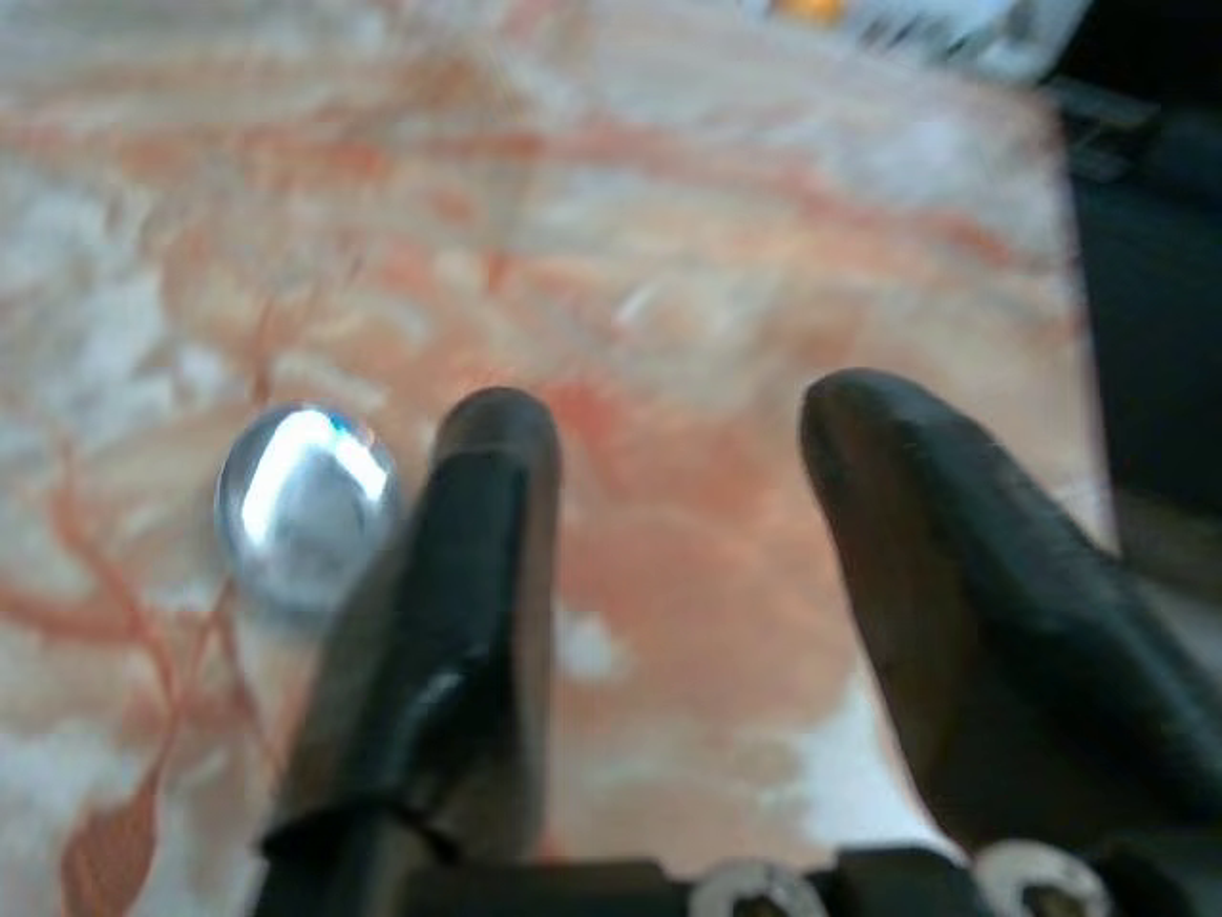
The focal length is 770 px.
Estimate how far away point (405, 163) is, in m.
0.344
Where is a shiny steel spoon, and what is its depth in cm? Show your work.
Pixel: (308, 511)
Opposite edges: (247, 593), (354, 423)
Size in the image = √((354 - 247)² + (593 - 423)²) = 201 px
True size ≈ 4.6 cm
Depth = focal length · true size / size in the image = 770 · 4.6 / 201 = 17.6 cm
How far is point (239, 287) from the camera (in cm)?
25.7
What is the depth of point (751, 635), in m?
0.191
